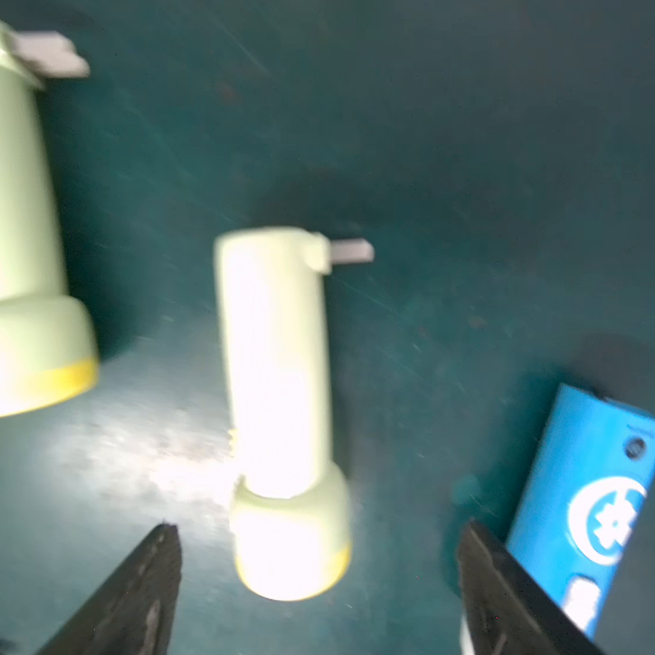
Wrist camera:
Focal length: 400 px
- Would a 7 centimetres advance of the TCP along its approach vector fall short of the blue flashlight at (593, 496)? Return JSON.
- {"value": false}
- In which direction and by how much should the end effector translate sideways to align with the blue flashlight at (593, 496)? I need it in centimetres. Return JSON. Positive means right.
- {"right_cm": 10.4}
